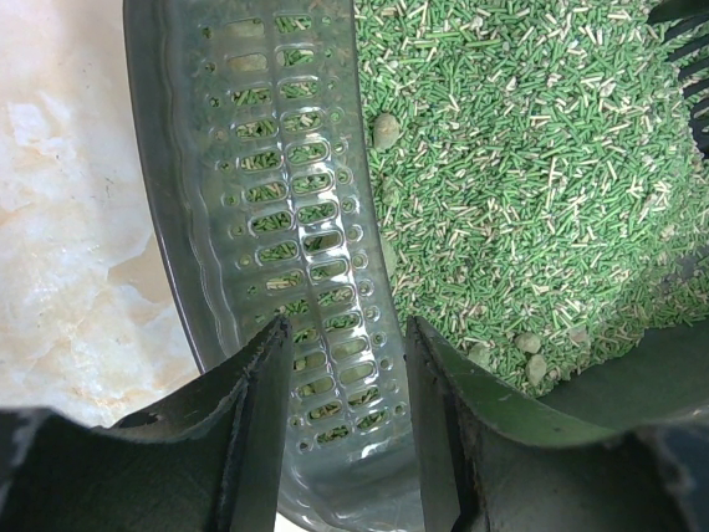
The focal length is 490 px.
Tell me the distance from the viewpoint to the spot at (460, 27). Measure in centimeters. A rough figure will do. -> 21
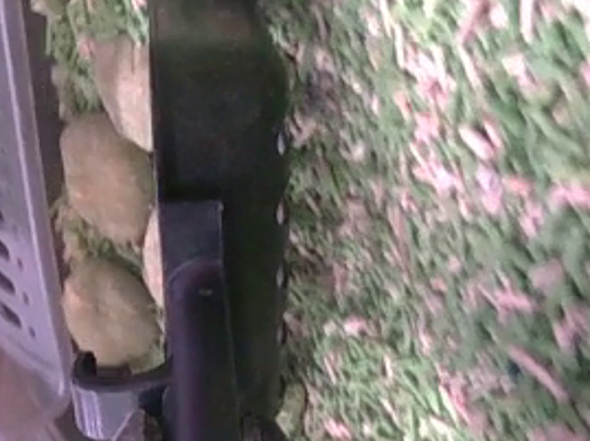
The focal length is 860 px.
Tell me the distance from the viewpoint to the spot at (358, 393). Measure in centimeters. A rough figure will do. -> 19
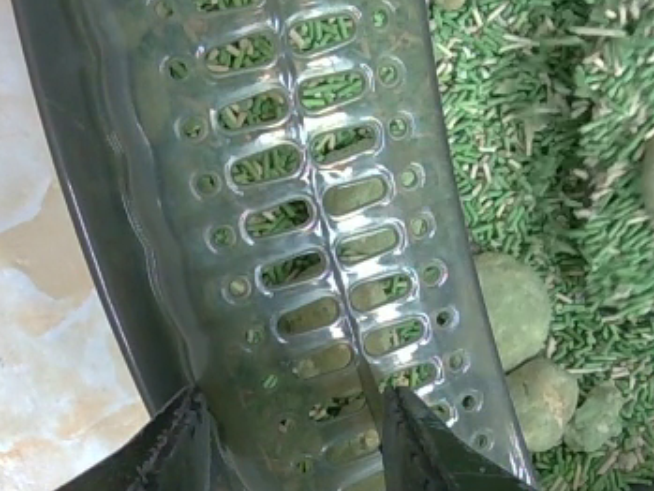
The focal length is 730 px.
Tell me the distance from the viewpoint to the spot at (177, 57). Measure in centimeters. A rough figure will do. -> 13
